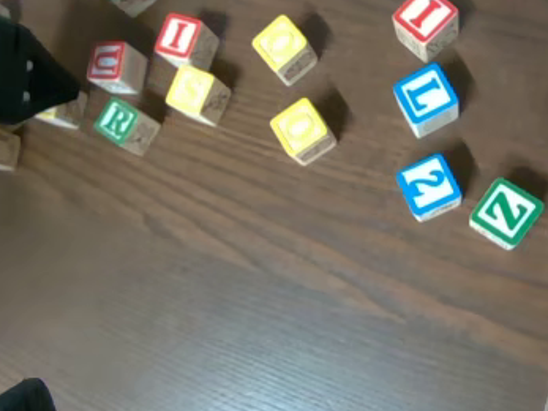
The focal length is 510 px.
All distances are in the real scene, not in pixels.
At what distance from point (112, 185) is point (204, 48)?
130 mm

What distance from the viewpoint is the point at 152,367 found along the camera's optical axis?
377 mm

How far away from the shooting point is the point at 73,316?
0.41 meters

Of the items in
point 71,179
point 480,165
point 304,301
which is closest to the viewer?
point 480,165

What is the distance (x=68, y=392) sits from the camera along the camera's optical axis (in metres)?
0.40

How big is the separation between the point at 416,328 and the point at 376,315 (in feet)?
0.09

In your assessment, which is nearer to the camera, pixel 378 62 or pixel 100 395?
pixel 378 62

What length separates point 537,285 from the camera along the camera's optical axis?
297mm

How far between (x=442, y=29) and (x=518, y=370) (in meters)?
0.21

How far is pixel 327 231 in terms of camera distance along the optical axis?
347 mm

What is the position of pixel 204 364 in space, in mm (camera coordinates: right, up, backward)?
(-49, -113, -363)

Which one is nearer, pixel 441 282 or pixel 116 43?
pixel 441 282

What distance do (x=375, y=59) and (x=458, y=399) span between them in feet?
0.75

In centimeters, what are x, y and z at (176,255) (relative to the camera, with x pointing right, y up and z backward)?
(-7.2, -3.7, -38.4)

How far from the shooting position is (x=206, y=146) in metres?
0.39

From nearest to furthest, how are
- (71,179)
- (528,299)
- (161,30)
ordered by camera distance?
(528,299) → (161,30) → (71,179)

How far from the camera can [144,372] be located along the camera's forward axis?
1.244 feet

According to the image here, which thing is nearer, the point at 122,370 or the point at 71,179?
the point at 122,370

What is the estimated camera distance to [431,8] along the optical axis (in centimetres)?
31.3

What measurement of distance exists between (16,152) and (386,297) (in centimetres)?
33.5

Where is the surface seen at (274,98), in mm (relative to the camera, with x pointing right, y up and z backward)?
(0, 77, -375)

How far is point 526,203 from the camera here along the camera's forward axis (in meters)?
0.28

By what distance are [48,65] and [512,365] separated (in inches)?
14.42
